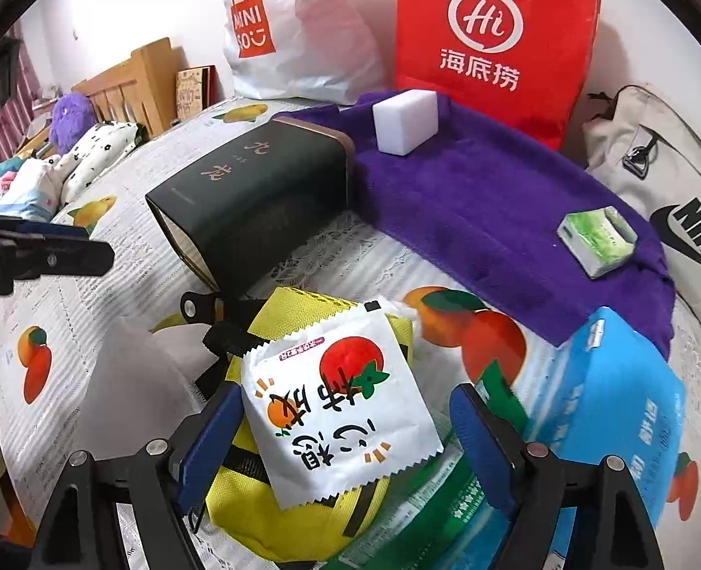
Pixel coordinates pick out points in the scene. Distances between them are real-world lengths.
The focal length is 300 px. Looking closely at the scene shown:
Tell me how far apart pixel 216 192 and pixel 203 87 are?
0.737 metres

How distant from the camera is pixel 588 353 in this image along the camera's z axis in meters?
0.106

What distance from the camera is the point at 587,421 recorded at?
82 mm

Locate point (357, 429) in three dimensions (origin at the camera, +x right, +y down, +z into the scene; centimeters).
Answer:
(0.3, 5.0, 9.6)

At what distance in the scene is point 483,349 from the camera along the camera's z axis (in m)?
0.162

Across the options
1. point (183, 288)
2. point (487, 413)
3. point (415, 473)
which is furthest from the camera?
point (183, 288)

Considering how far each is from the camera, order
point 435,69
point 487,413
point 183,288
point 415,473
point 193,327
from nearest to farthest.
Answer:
1. point 487,413
2. point 415,473
3. point 193,327
4. point 183,288
5. point 435,69

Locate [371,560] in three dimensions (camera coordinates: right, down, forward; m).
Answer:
(0.009, 0.106, 0.081)

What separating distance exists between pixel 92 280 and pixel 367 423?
0.826 ft

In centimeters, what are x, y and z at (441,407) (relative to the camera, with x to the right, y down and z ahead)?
(4.7, 6.2, 14.2)

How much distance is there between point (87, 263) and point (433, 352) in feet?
0.631

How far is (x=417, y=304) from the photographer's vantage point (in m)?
0.180

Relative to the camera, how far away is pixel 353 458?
94 millimetres

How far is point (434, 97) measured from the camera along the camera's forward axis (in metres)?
0.266

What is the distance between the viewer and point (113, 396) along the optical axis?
0.336 feet

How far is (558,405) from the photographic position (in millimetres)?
106

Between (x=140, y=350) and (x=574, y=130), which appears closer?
(x=140, y=350)

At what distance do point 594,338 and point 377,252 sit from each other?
145 mm

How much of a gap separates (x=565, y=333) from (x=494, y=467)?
0.399 ft

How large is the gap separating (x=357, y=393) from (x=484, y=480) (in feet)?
0.172

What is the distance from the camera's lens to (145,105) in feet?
2.209

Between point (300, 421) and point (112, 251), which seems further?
point (112, 251)
